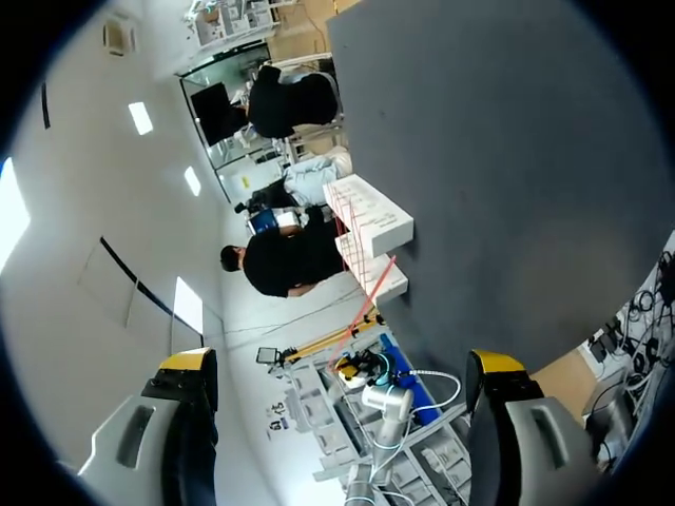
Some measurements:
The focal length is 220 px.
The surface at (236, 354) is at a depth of 2.72 metres.
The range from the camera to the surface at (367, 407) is 1.63 metres.
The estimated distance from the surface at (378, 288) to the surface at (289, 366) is 1.88 metres.
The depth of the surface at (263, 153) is 4.87 metres.
